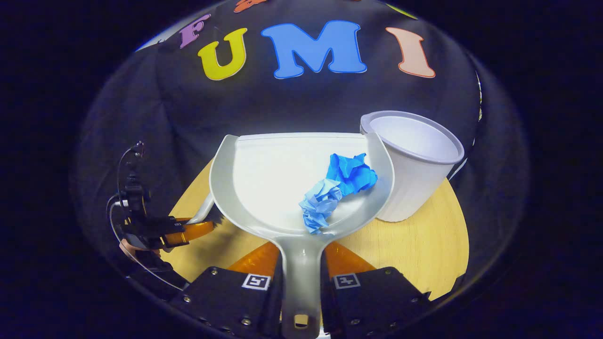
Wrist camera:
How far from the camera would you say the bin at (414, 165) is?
around 14.9cm
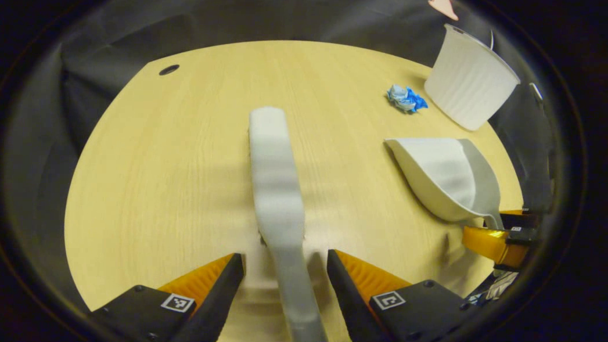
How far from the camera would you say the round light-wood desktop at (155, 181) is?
around 17.9cm
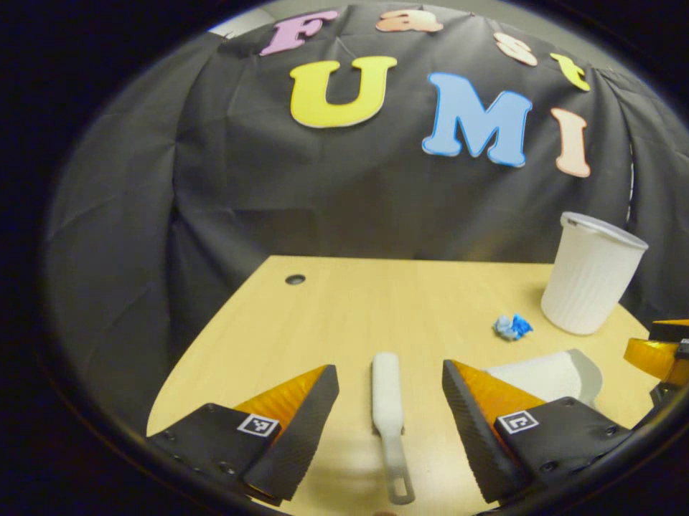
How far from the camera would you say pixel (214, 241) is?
around 79.2cm
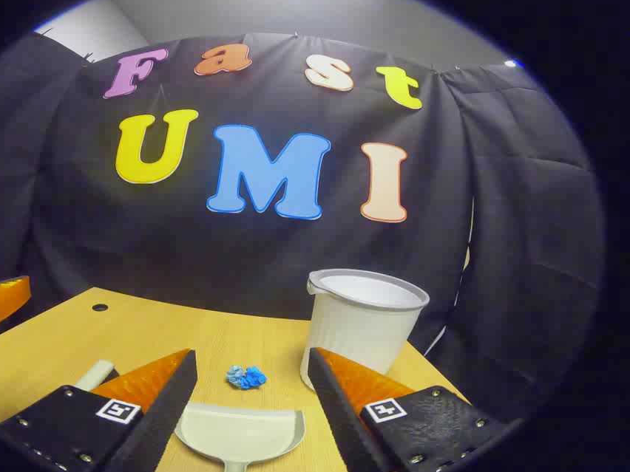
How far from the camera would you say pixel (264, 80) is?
around 47.4cm
